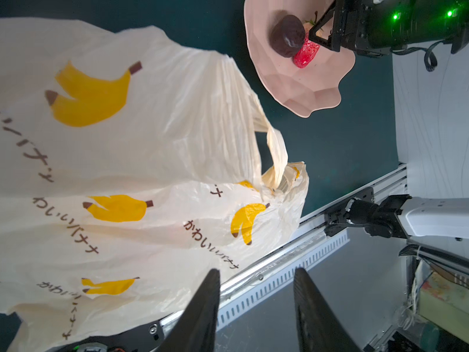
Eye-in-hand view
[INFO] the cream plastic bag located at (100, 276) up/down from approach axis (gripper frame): 9.7 centimeters down
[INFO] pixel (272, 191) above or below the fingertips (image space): above
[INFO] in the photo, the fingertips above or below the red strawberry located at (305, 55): below
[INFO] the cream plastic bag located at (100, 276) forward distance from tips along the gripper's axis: 7.6 centimeters
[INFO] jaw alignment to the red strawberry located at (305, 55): 9.1 centimeters to the right; 10.4 centimeters up
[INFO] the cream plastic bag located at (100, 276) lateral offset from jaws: 16.5 centimeters to the left
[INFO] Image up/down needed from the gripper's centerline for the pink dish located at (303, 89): up
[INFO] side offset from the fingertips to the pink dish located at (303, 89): 9.3 centimeters to the right
